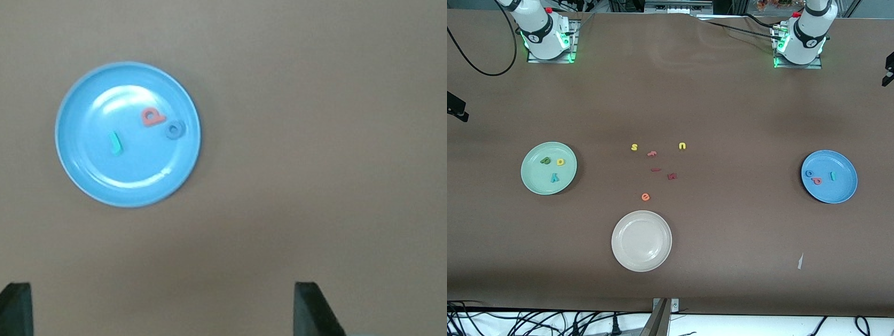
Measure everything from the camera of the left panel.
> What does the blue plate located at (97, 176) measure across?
about 199mm
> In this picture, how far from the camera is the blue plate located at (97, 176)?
about 623mm
